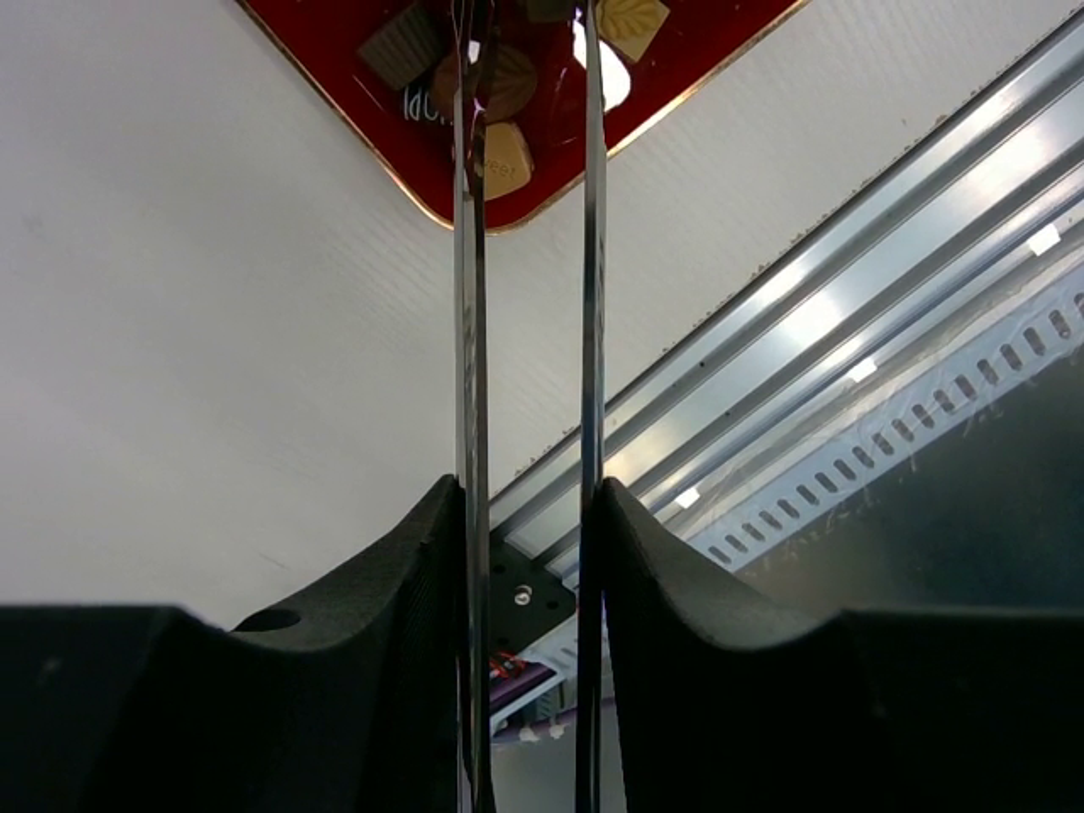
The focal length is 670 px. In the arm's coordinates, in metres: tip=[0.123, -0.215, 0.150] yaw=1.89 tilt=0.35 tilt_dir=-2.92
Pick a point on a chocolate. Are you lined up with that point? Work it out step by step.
Chocolate: at (403, 49)
Spot straight below the gripper: (519, 279)
Gap right in the image ≈ -0.037 m
Gap up in the image ≈ 0.084 m
Image right, in the arm's axes = (cos(yaw), sin(yaw)) = (cos(1.89), sin(1.89)) = (-0.314, 0.949)
Image up, in the arm's axes = (-sin(yaw), cos(yaw)) = (-0.949, -0.314)
Move = gap right × image right + gap up × image up = -0.037 × (-0.314, 0.949) + 0.084 × (-0.949, -0.314) = (-0.068, -0.061) m
New position = tip + move = (0.123, -0.215) + (-0.068, -0.061) = (0.055, -0.276) m
Distance to move = √((-0.068)² + (-0.061)²) = 0.091 m
Lined up (within 0.02 m)? 0.091 ≥ 0.02, so no
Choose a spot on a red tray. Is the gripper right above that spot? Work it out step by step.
Red tray: at (702, 34)
Spot straight below the gripper: (519, 279)
Gap right in the image ≈ 0.060 m
Gap up in the image ≈ 0.089 m
Image right, in the arm's axes = (cos(yaw), sin(yaw)) = (cos(1.89), sin(1.89)) = (-0.314, 0.949)
Image up, in the arm's axes = (-sin(yaw), cos(yaw)) = (-0.949, -0.314)
Move = gap right × image right + gap up × image up = 0.060 × (-0.314, 0.949) + 0.089 × (-0.949, -0.314) = (-0.103, 0.029) m
New position = tip + move = (0.123, -0.215) + (-0.103, 0.029) = (0.020, -0.186) m
Distance to move = √((-0.103)² + 0.029²) = 0.107 m
Lined up (within 0.02 m)? 0.107 ≥ 0.02, so no
